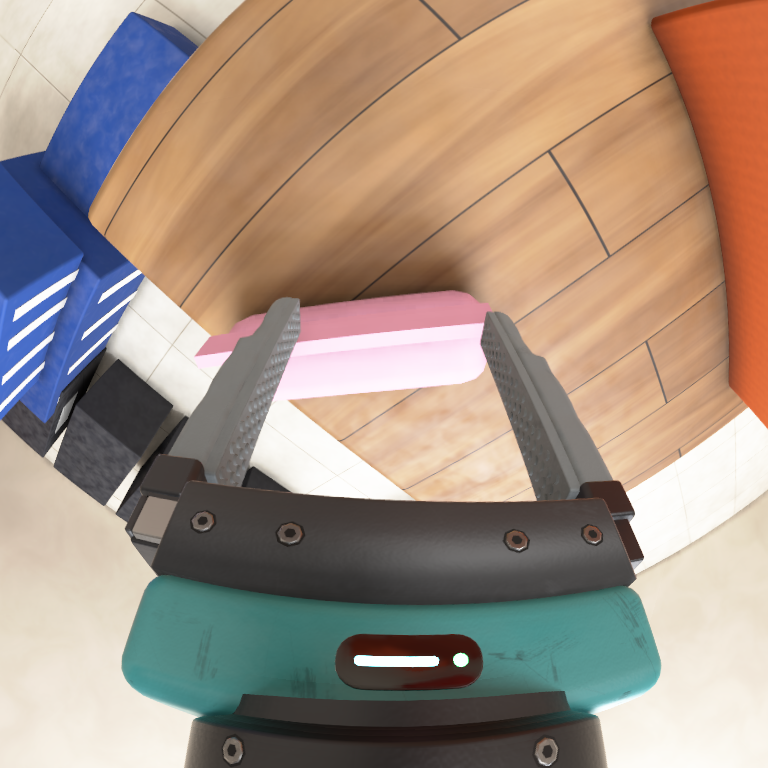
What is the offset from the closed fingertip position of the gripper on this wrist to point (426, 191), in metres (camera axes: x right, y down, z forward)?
(0.023, -0.093, 0.053)

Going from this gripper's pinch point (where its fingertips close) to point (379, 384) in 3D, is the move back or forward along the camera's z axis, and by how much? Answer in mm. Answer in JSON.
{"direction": "forward", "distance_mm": 79}

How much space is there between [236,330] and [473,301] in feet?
0.51

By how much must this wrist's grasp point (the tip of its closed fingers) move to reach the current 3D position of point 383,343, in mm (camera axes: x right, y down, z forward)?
(-4, 7, 31)

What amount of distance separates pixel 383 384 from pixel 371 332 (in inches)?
2.22

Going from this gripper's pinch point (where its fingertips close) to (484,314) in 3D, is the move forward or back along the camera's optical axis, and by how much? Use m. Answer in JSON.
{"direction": "forward", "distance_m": 0.031}

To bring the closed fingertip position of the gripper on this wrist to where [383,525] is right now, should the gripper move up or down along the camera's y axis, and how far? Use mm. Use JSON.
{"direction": "down", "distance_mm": 51}

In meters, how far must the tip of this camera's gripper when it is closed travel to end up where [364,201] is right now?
0.11

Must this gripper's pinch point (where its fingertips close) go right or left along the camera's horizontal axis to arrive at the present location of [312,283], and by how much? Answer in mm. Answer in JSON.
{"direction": "left", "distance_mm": 53}

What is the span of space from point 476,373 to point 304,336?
0.11 meters

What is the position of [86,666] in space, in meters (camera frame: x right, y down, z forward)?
(-1.545, 1.467, 1.168)

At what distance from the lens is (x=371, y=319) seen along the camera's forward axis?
0.21m

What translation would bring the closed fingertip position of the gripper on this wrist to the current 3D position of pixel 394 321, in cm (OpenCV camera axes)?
(0.2, -0.6, 3.7)

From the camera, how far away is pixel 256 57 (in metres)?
0.17

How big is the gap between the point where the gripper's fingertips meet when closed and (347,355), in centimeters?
7.1

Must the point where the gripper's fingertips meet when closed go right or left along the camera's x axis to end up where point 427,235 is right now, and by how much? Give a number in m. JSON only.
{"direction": "right", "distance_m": 0.025}

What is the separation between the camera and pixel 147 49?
1.664ft

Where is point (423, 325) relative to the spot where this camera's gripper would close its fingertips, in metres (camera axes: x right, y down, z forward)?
(0.017, -0.002, 0.029)

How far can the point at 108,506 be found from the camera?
1.85 metres

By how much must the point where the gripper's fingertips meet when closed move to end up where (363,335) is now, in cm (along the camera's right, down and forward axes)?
(-1.4, 0.3, 2.9)
